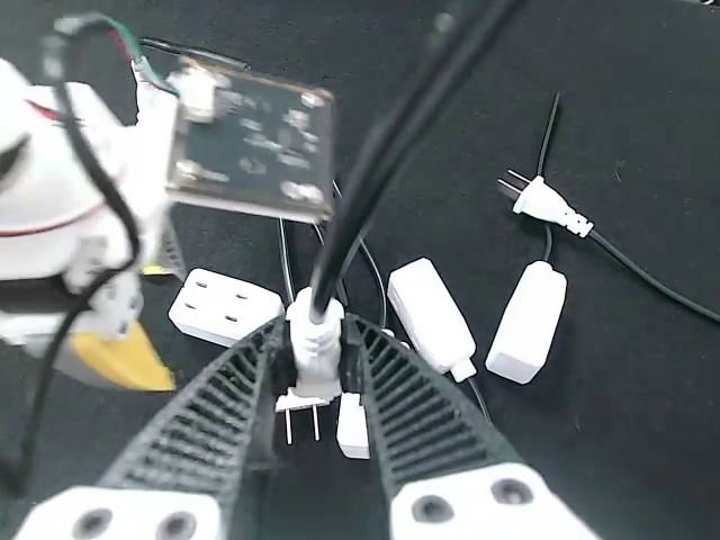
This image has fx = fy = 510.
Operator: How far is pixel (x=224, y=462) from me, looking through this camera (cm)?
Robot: 8.4
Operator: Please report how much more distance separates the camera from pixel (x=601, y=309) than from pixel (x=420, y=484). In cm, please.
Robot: 16.9
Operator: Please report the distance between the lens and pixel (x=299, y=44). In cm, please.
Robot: 35.9
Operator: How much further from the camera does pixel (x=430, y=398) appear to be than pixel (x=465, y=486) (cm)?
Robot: 2.4
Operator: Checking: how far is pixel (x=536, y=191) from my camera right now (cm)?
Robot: 26.4
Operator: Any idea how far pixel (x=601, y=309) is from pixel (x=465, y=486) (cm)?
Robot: 19.8
